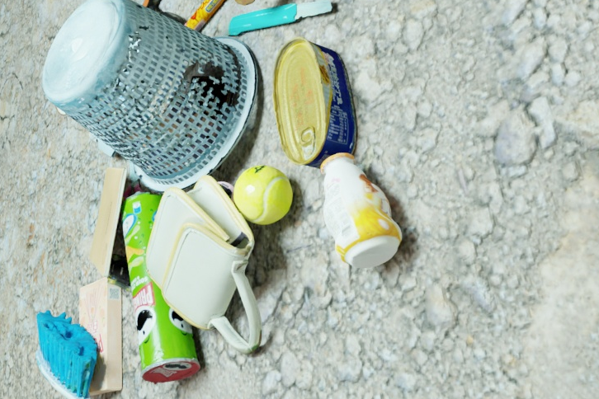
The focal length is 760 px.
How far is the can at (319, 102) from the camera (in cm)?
81.1
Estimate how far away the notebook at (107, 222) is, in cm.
109.6
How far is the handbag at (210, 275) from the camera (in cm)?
84.6
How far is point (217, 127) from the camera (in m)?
0.992
